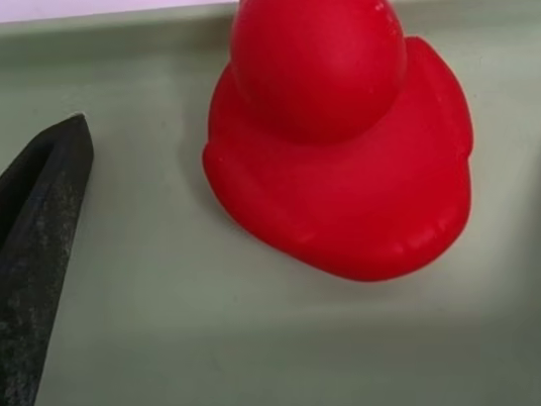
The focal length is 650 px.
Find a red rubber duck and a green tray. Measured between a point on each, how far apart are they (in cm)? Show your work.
Red rubber duck: at (338, 138), depth ≈ 10.4 cm
Green tray: at (261, 383), depth ≈ 11.8 cm
Difference in the image plane ≈ 4.6 cm
Depth difference = 11.8 − 10.4 = 1.4 cm
Total distance = √(difference in the image plane² + depth difference²) = √(4.6² + 1.4²) = 4.8 cm
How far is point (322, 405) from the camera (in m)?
0.117
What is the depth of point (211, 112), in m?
0.117
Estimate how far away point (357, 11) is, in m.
0.095
